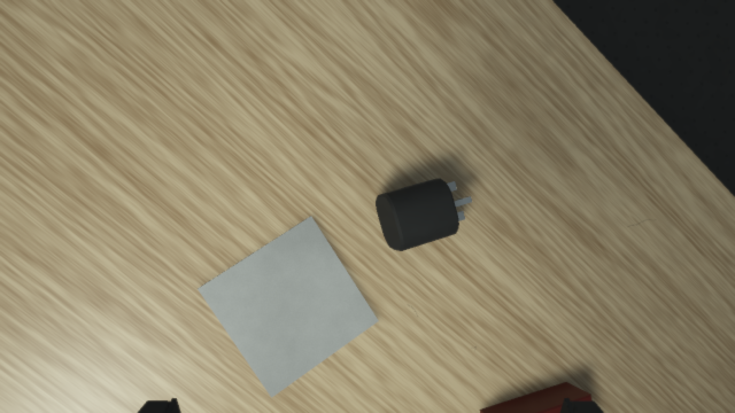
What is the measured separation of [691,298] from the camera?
1.374 feet

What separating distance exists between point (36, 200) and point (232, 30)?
0.17m

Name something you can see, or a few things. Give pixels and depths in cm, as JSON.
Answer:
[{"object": "tile", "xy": [288, 305], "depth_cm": 34.0}, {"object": "charger", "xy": [419, 213], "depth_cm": 32.1}]

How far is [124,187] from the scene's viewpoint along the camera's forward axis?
0.32 m

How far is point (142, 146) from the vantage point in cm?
32.5

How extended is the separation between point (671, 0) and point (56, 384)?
1457mm

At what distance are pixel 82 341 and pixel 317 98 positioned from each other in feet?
0.72

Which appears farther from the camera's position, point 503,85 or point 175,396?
point 503,85

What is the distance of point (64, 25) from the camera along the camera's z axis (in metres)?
0.32

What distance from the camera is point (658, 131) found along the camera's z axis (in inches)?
16.38

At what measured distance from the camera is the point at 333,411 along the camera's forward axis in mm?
349

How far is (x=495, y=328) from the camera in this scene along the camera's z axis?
378 mm

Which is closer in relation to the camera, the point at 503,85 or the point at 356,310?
the point at 356,310

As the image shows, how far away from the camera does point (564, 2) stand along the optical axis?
3.834ft

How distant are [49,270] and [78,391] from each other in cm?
7.8

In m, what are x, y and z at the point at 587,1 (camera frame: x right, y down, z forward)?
(0.518, -0.483, 1.183)

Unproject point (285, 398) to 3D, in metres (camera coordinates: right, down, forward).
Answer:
(-0.056, 0.131, 0.341)
